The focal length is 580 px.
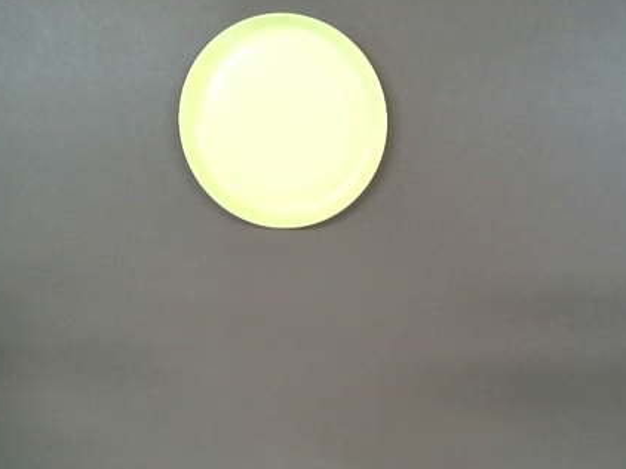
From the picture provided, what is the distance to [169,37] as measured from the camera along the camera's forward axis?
53.7 centimetres

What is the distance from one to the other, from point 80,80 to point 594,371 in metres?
0.57

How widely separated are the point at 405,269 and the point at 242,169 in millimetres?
181

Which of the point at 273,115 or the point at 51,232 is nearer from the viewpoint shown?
the point at 273,115

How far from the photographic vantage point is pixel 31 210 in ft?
1.87

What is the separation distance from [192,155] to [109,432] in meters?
0.30

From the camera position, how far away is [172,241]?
0.56 metres

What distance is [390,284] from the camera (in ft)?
1.82

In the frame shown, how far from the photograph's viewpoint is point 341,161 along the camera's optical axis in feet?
1.76

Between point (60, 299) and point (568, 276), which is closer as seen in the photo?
point (568, 276)

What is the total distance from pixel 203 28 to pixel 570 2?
12.78 inches

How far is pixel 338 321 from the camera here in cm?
56.3

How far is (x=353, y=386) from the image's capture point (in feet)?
1.87

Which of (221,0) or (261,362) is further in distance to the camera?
(261,362)

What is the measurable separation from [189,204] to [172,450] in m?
0.26

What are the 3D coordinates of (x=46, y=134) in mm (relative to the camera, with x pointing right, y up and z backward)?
(-250, 93, -558)

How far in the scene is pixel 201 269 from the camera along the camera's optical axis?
56.6cm

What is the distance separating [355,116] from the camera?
1.727 feet

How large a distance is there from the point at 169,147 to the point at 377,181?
19.7cm

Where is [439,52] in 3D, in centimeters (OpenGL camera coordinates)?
(11.4, 16.2, -52.1)

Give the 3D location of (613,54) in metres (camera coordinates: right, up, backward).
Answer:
(0.268, 0.161, -0.511)
